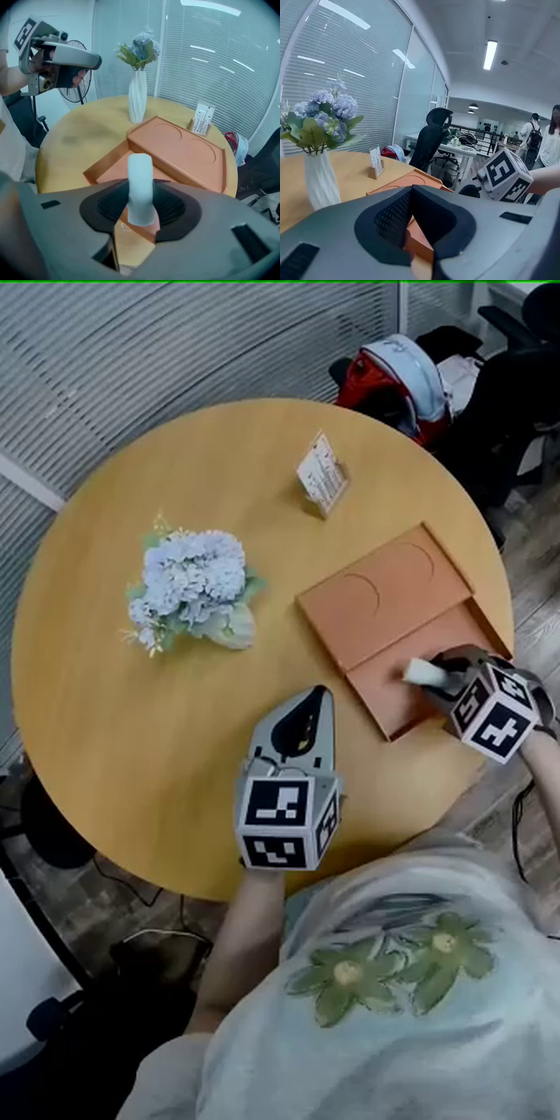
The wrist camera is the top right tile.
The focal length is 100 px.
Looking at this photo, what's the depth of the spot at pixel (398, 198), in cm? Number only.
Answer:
7.7
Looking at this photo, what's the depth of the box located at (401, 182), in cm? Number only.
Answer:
34.7
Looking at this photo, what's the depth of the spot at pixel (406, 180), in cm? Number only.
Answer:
36.6
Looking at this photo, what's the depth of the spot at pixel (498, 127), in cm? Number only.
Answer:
367.5
